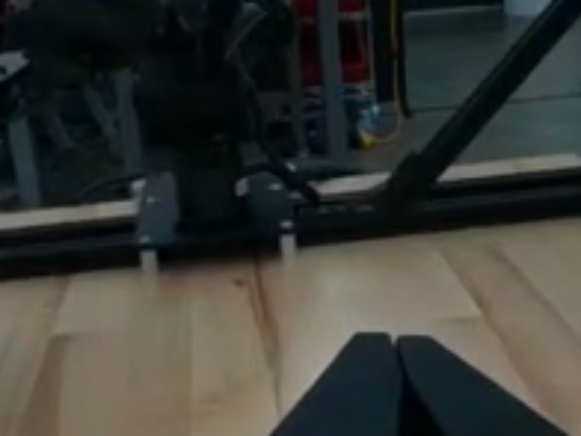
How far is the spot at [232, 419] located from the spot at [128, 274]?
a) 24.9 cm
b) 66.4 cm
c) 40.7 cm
a) 24.9 cm

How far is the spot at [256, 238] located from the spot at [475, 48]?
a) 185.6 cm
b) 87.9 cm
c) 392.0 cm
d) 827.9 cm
c) 392.0 cm

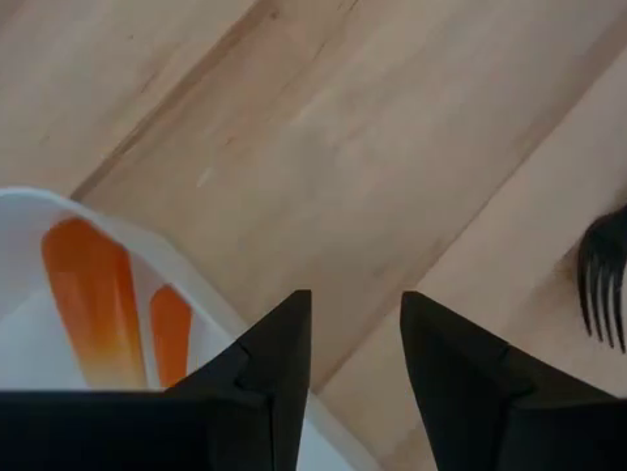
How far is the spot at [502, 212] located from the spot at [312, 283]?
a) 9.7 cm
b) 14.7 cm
a) 9.7 cm

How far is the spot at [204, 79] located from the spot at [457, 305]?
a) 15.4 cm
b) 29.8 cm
a) 15.4 cm

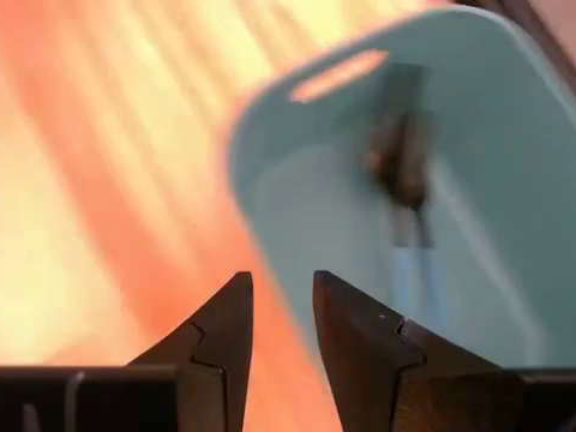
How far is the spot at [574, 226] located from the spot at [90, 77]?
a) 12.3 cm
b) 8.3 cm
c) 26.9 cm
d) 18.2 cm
c) 26.9 cm

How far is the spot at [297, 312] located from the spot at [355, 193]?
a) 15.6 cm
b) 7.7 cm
b) 7.7 cm

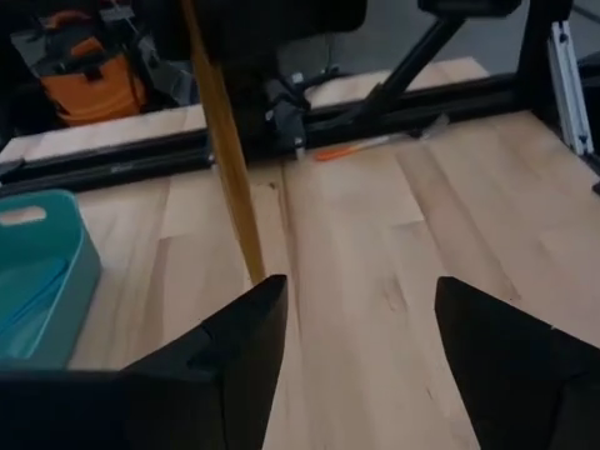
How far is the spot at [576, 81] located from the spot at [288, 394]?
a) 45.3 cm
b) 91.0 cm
a) 45.3 cm

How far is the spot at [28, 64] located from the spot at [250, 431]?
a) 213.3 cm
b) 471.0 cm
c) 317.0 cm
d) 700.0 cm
c) 317.0 cm

